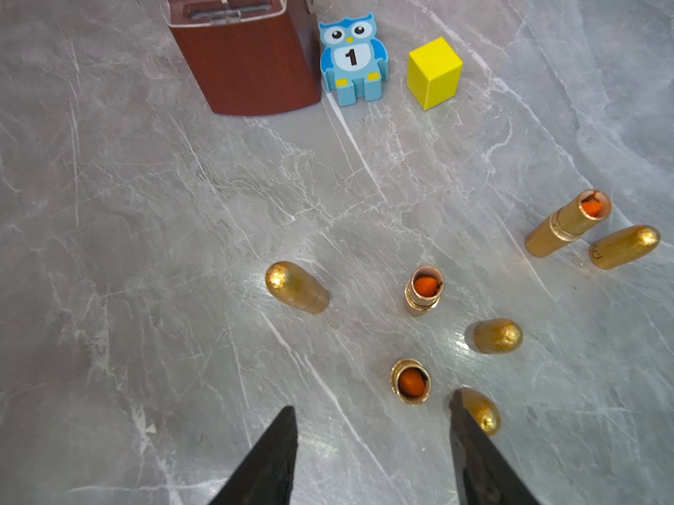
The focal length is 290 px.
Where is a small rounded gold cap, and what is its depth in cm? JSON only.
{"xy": [497, 334], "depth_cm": 15.7}
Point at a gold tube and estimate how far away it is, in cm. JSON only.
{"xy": [294, 287], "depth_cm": 13.7}
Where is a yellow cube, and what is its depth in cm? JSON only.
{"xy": [433, 73], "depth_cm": 21.1}
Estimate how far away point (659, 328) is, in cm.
18.5
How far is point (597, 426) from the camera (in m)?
0.172
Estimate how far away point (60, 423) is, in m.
0.187
